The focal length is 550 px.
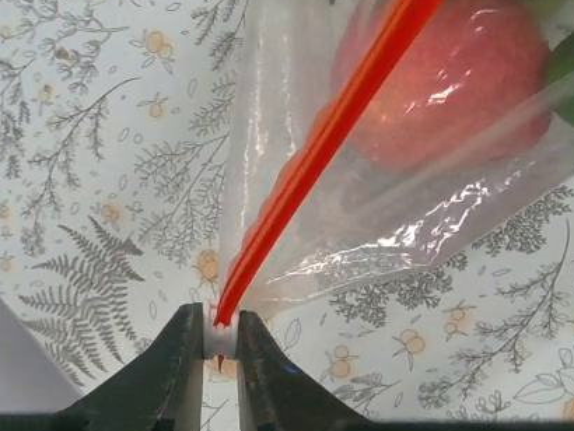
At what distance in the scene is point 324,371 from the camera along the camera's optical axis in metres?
0.345

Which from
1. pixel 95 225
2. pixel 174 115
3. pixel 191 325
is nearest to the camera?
pixel 191 325

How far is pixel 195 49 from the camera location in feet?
1.130

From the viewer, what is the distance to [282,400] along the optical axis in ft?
0.273

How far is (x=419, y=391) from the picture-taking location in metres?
0.331

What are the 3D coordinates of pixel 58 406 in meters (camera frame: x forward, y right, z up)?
(0.414, -0.184, -0.153)

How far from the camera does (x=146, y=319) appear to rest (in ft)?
1.232

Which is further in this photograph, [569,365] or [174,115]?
[174,115]

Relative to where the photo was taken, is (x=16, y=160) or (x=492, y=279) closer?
(x=492, y=279)

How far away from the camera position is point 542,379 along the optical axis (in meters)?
0.313

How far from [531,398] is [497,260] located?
80 mm

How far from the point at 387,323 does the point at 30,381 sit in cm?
28.7

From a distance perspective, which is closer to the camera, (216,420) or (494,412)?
(494,412)

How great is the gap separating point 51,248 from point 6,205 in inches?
1.98

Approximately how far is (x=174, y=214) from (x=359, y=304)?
0.434 feet

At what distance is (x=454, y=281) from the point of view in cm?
32.0

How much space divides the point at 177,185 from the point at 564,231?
0.739ft

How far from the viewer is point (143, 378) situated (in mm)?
90

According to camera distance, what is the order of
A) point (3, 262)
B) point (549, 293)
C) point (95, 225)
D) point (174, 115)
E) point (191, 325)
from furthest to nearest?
point (3, 262) → point (95, 225) → point (174, 115) → point (549, 293) → point (191, 325)

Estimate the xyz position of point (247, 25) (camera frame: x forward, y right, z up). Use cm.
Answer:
(33.3, -2.4, 11.2)

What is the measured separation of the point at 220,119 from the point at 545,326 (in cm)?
22.1

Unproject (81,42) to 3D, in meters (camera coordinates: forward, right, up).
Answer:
(0.365, -0.138, 0.117)

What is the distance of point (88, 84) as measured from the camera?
36.6 centimetres
